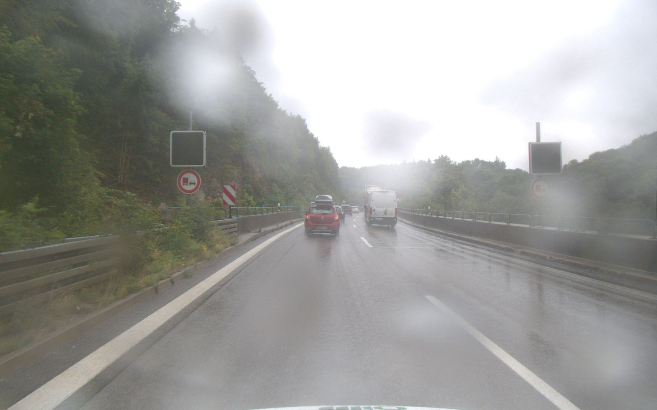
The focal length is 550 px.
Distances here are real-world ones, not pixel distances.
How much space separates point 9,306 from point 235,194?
16.1 meters

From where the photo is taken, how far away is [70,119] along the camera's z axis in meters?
13.8

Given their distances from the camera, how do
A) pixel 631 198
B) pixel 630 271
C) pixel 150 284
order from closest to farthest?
1. pixel 150 284
2. pixel 630 271
3. pixel 631 198

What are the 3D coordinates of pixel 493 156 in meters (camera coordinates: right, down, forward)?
(5.75, -1.54, 19.83)

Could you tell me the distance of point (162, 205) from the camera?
17410 mm

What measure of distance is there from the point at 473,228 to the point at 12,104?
14696 mm

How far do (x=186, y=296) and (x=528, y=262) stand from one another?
13.9 metres

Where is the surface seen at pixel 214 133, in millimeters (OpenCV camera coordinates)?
(-3806, -2078, 17633)

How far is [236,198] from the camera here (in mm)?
21983

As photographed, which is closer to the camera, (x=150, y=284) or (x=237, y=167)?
(x=150, y=284)

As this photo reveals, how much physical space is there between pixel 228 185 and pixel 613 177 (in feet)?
45.9

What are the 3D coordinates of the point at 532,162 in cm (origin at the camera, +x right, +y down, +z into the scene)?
(693, -131, 1925)

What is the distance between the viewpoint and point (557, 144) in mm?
21232

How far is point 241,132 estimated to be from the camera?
58.5ft

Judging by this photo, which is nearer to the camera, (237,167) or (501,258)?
(237,167)

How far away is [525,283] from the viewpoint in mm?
19391

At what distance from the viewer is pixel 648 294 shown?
10038 mm

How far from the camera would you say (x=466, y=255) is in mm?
20014

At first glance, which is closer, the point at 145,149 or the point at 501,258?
the point at 145,149

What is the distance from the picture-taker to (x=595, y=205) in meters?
18.8

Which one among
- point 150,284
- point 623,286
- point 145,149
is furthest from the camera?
point 145,149

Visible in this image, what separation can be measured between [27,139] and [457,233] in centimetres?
1395

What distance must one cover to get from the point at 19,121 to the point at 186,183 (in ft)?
18.8
